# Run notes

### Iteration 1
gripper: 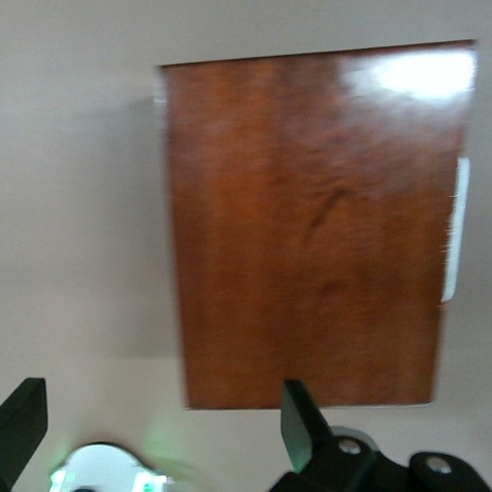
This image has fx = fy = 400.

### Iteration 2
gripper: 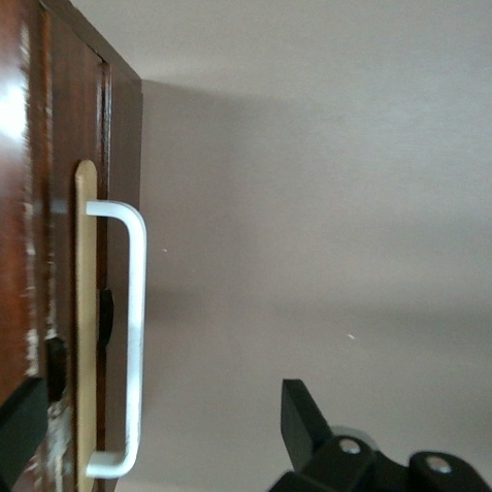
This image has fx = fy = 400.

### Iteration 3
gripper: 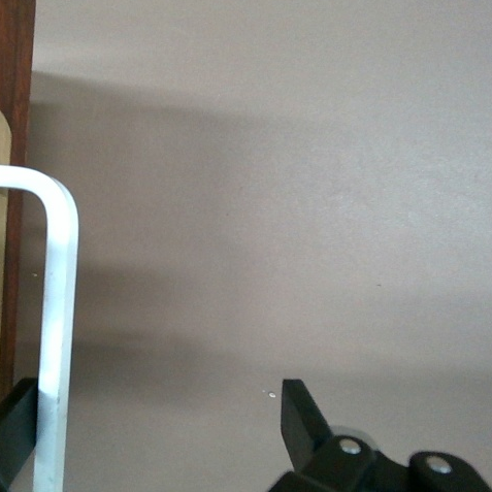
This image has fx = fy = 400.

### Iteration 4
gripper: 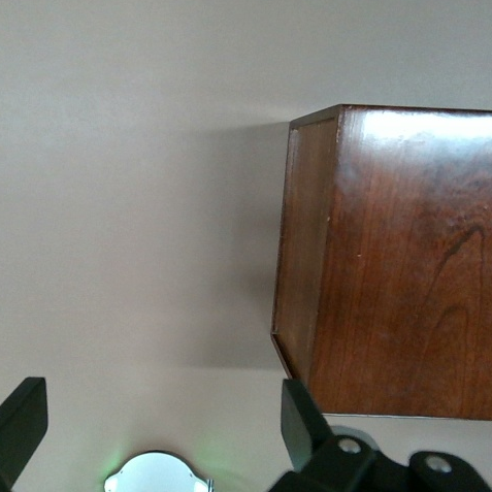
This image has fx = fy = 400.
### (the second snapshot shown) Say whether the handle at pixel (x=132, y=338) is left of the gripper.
yes

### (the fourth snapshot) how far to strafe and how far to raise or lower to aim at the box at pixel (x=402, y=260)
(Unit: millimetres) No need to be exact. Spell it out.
right two hundred thirty-eight millimetres; up twenty-seven millimetres

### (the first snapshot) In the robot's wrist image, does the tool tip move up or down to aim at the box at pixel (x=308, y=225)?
up

